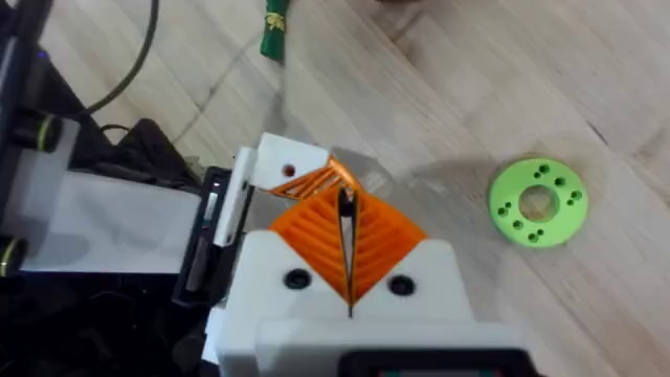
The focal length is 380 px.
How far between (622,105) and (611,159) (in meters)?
0.054

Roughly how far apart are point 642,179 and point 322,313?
0.392 meters

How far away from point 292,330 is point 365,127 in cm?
34.1

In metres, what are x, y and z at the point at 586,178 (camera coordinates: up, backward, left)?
(0.004, -0.385, -0.249)

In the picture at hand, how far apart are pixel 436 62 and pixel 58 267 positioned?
37.3 cm

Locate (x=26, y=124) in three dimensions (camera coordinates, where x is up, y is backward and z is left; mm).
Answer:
(28, -180, 147)

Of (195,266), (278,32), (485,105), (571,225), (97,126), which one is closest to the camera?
(195,266)

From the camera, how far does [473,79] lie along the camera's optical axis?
0.405 meters

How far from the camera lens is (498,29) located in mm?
397

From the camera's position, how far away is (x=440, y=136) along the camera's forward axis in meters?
0.415

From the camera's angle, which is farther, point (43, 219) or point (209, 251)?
point (209, 251)

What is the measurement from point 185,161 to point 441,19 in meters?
0.348

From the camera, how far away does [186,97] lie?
48.3cm

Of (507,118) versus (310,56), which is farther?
(310,56)

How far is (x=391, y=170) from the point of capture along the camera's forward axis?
16.88 inches

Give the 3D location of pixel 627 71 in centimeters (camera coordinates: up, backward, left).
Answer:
(10.8, -37.2, -28.0)

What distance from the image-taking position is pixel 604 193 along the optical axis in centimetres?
38.2

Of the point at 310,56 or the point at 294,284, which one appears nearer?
the point at 294,284

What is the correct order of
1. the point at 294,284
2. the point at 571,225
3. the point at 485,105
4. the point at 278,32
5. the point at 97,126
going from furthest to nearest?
the point at 97,126
the point at 278,32
the point at 485,105
the point at 571,225
the point at 294,284

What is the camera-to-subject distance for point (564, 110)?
386 mm

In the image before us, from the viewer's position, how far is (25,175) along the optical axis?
18.9 cm

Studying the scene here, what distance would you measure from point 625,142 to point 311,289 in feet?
1.260

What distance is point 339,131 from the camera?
0.440 metres
